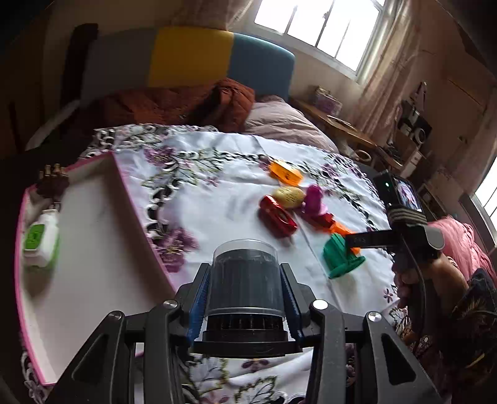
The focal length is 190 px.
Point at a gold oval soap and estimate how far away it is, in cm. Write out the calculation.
Location: (289, 197)
Opposite edges: (280, 187), (299, 205)
Size in pixels = sqrt((299 - 280)^2 + (205 - 187)^2) = 26 px
True size: about 4.5 cm
Depth = focal length * true size / size in pixels = 190 * 4.5 / 26 = 32.9 cm
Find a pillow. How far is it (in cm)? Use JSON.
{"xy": [271, 119], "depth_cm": 65.0}
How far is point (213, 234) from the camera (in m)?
0.242
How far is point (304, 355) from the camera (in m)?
0.161
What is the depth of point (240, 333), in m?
0.071
